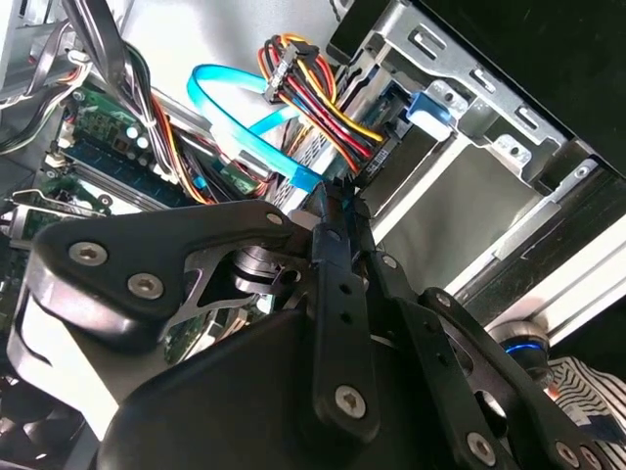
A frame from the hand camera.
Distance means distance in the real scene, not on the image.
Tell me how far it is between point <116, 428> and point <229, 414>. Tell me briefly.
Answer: Point <116, 428> and point <229, 414> sit about 1.6 centimeters from each other.
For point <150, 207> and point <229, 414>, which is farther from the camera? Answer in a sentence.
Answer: In terms of distance to the camera, between point <150, 207> and point <229, 414> the larger belongs to point <150, 207>.
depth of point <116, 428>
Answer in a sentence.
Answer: From where the picture was taken, point <116, 428> is about 5.2 centimeters away.
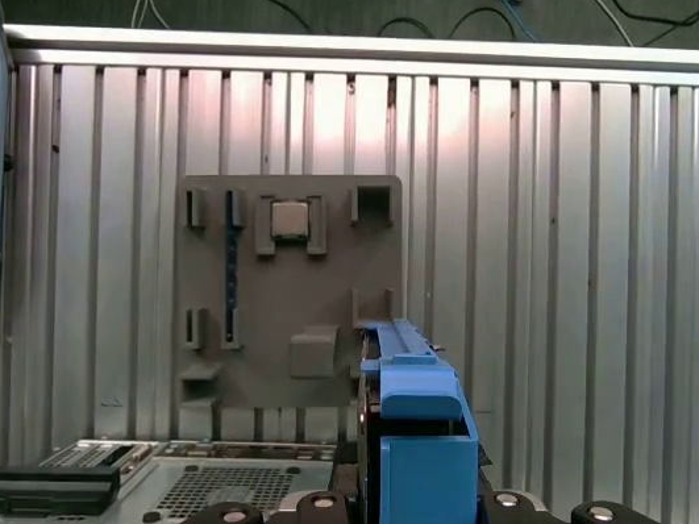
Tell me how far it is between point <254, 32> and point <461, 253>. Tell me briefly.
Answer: Point <254, 32> and point <461, 253> sit about 110.1 centimeters from each other.
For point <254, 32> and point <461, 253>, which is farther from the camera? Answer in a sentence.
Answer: In terms of distance to the camera, between point <254, 32> and point <461, 253> the larger belongs to point <254, 32>.
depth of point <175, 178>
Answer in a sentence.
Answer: From where the picture was taken, point <175, 178> is about 50.5 centimeters away.
